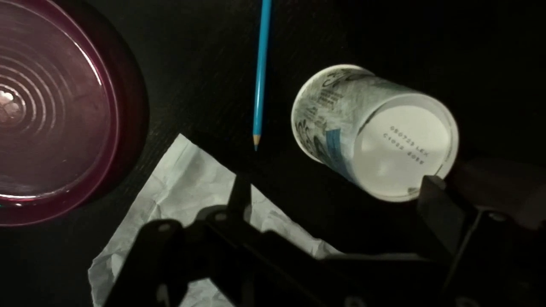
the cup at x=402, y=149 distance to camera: 16.7 cm.
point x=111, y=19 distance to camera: 23.5 cm.
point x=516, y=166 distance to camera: 26.2 cm.
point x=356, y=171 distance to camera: 16.8 cm.
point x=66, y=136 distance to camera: 25.2 cm.
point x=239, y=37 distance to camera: 24.8 cm.
